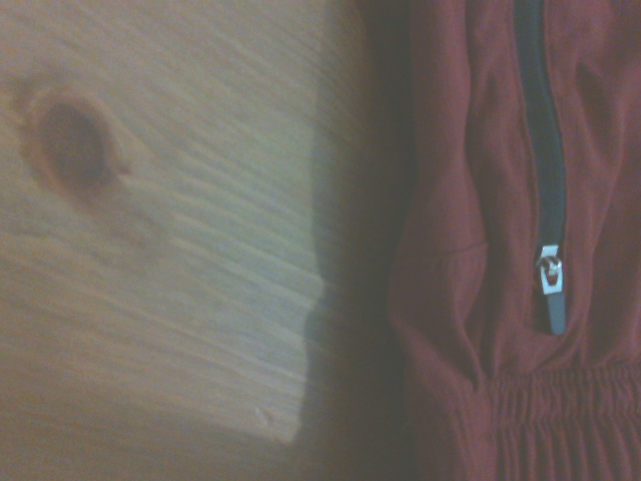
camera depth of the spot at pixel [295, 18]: 14.0cm.
